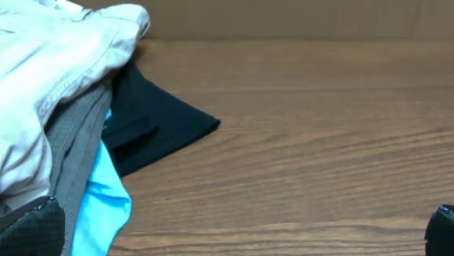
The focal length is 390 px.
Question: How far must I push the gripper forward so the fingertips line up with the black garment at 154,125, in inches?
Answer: The black garment at 154,125 is 10.6 in ahead.

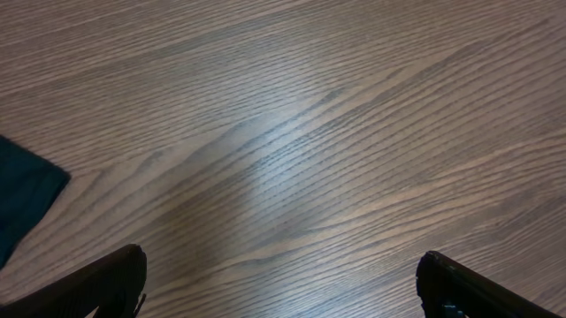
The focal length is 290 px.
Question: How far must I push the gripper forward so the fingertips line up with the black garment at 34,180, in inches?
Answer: The black garment at 34,180 is 5.6 in ahead.

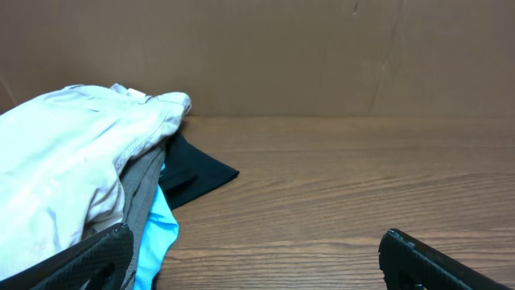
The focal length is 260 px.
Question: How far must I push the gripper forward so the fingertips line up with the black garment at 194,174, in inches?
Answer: The black garment at 194,174 is 10.6 in ahead.

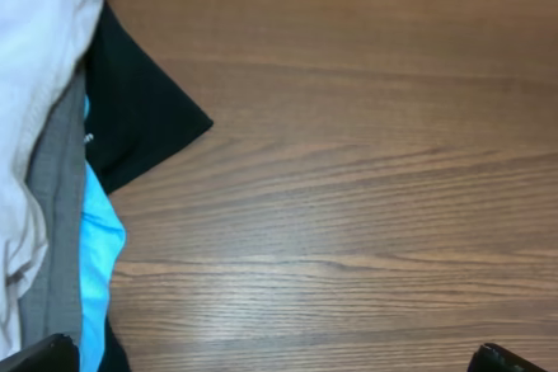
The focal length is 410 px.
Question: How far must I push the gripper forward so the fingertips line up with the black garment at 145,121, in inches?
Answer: The black garment at 145,121 is 12.6 in ahead.

